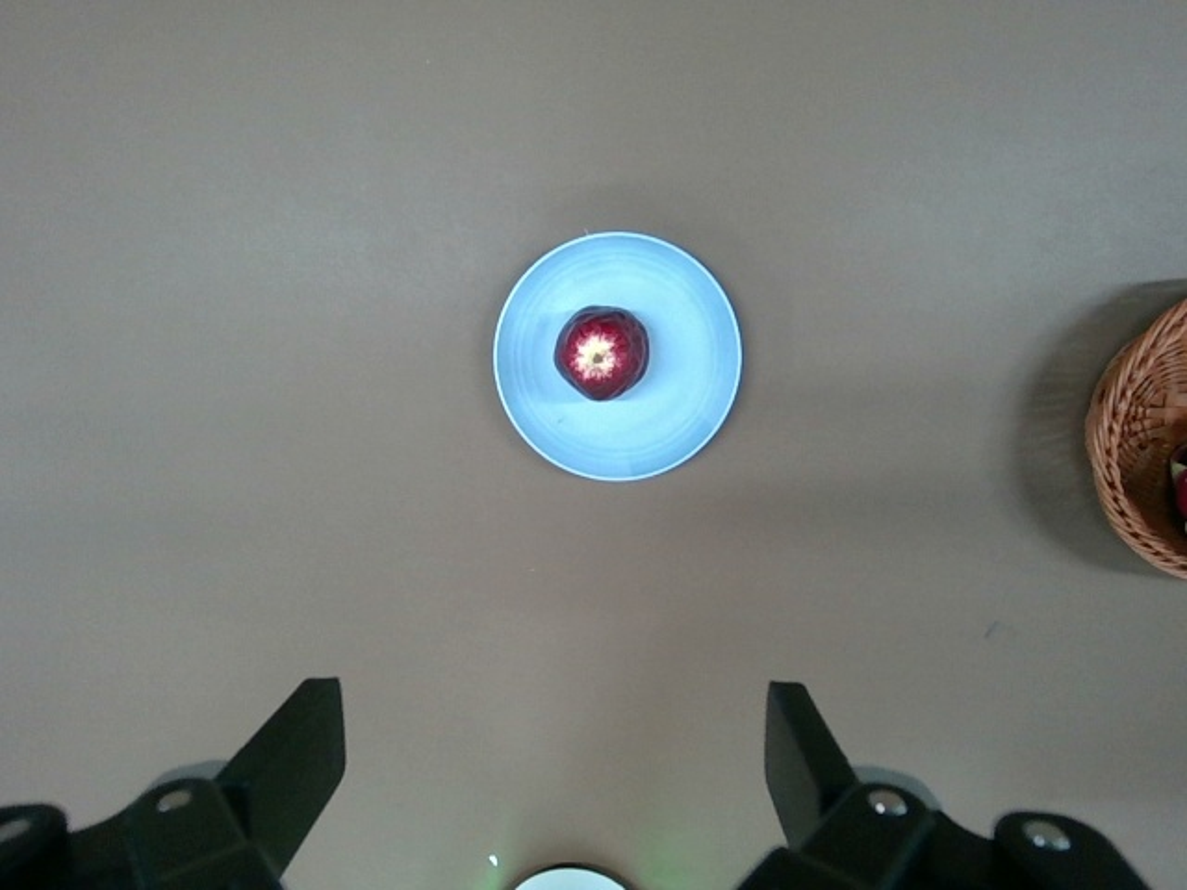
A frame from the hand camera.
If the camera can't move and both are equally far away, which of the dark red apple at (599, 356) or the blue plate at (640, 434) would need a more telephoto setting to fill the picture?
Options: the blue plate | the dark red apple
=> the dark red apple
Pushing it toward the image centre, which direction does the wicker basket at (1135, 427) go: right or left?
Options: right | left
=> left
If you moved each item into the custom-cut foam slot meant for the other, which would drop in easily, the dark red apple or the blue plate at (640, 434)?
Options: the blue plate | the dark red apple
=> the dark red apple
Does the part of the wicker basket at (1135, 427) fall inside the right half of the frame?
Options: yes | no
=> yes
